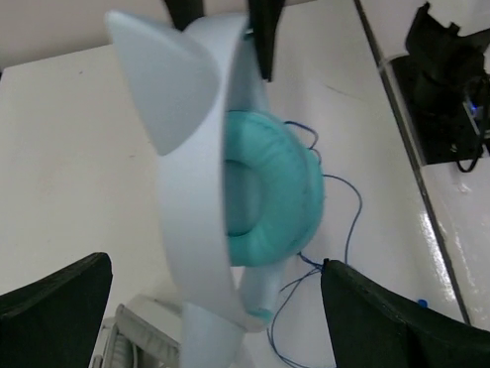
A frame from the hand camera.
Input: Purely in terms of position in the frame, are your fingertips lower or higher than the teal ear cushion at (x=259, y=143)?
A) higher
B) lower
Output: B
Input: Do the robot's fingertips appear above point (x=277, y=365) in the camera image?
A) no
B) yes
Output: B
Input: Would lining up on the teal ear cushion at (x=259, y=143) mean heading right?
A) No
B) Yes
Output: B
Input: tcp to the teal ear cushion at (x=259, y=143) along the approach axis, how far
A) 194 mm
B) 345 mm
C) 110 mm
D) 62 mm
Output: D
